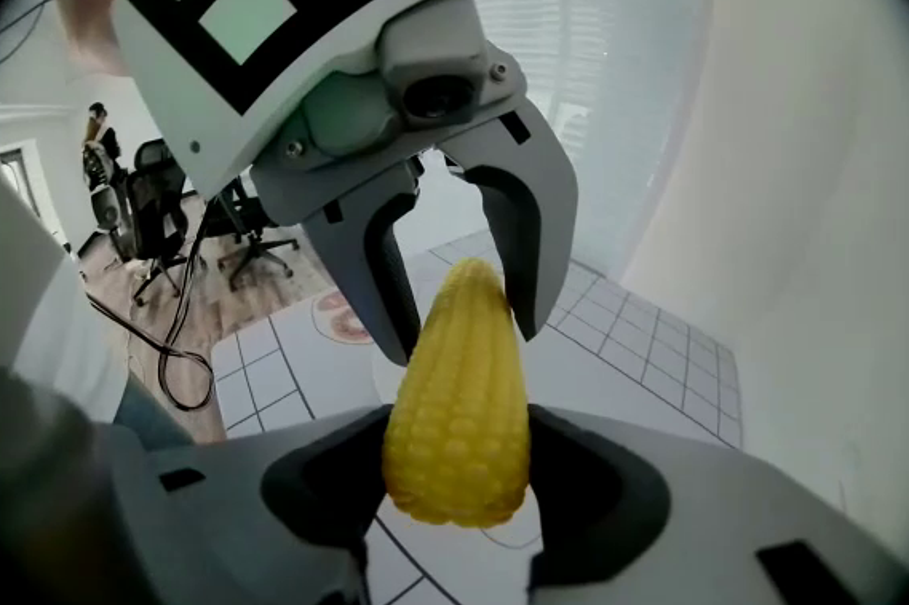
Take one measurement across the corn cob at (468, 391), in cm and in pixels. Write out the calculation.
Physical size ≈ 3.6 cm
Endpoints: (400, 388), (525, 395)
Size in the image = √((525 - 400)² + (395 - 388)²) = 125 px
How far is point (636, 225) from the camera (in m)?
0.378
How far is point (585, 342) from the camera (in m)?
0.302
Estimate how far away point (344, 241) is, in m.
0.101
